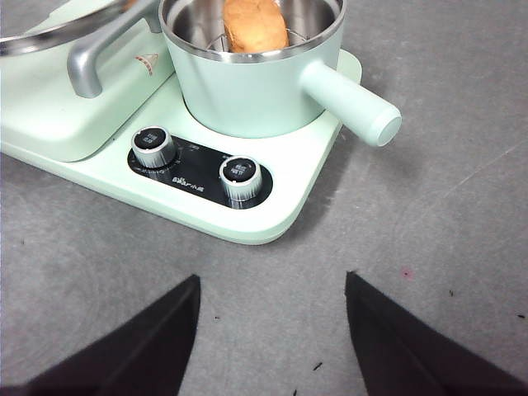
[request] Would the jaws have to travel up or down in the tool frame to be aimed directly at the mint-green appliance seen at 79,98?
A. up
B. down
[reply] A. up
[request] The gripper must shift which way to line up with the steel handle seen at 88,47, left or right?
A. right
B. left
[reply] B. left
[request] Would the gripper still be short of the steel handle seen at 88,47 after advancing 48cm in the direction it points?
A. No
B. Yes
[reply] A. No
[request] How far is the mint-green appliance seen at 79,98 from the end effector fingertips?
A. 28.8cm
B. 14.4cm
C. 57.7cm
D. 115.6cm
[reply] A. 28.8cm
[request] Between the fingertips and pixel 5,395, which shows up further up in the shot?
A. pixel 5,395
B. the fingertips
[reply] B. the fingertips
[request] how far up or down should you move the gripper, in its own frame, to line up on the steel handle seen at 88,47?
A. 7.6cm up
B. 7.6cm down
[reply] A. 7.6cm up
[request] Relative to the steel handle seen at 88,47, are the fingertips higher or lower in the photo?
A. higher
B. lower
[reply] B. lower
